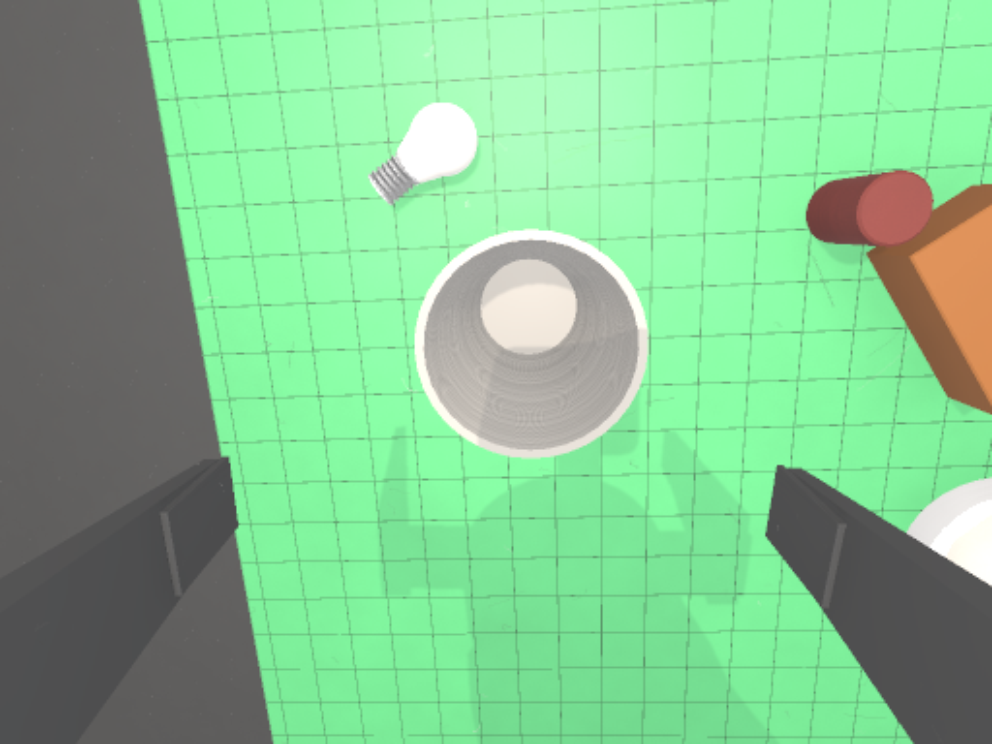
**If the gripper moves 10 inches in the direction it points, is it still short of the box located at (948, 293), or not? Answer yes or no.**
no

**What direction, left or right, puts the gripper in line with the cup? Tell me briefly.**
Easy: right.

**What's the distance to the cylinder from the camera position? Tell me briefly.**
8.7 inches from the camera.

